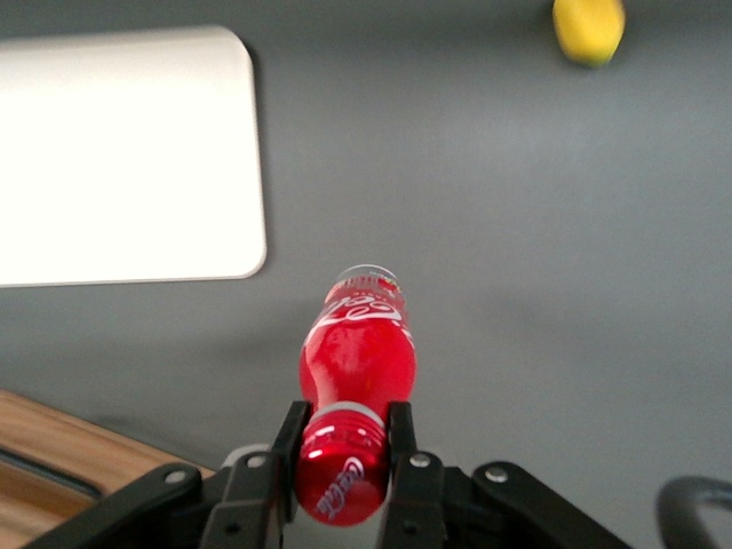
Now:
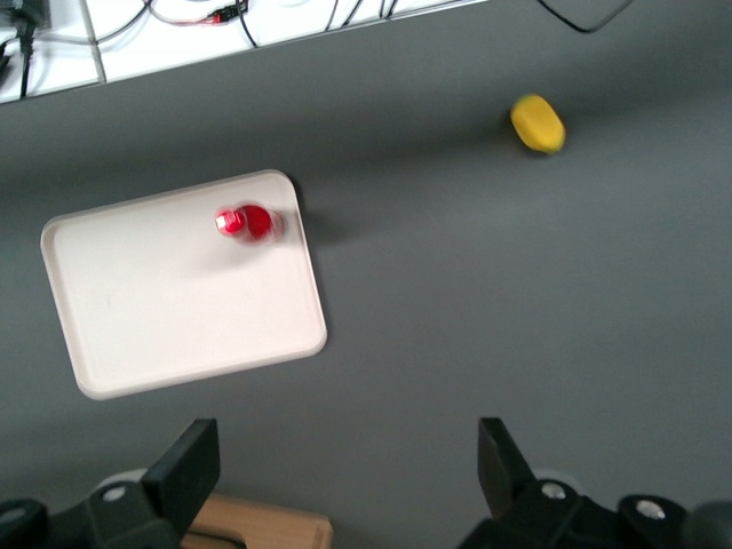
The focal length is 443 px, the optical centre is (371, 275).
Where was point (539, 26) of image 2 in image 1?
out of view
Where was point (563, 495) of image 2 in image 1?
on the gripper
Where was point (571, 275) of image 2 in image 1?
[589, 234]
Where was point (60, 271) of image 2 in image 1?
out of view
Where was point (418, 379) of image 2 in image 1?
hidden
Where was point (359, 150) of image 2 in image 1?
[343, 22]
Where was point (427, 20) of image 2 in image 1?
out of view
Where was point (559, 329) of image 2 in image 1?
[561, 301]
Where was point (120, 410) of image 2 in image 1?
[5, 308]
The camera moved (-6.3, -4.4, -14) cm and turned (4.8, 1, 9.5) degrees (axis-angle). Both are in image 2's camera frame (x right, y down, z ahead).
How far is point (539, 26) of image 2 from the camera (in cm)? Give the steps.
In image 1: out of view, so can't triangulate
Depth ~ 61.8 cm
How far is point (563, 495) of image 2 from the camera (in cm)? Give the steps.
In image 1: it moves with the camera, so can't triangulate
Depth ~ 9.2 cm
